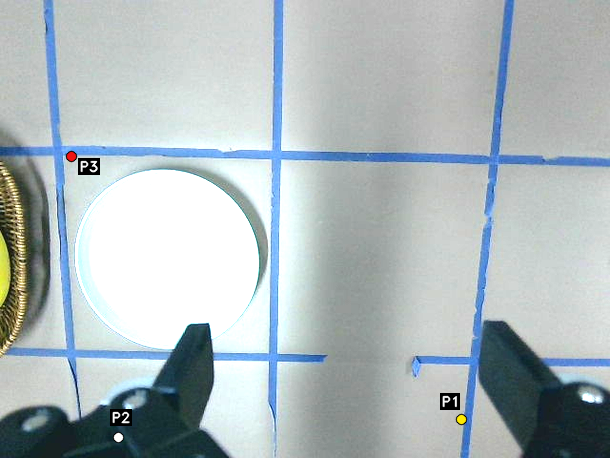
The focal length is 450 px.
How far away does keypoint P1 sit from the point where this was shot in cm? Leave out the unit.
54
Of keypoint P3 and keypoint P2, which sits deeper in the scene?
keypoint P3
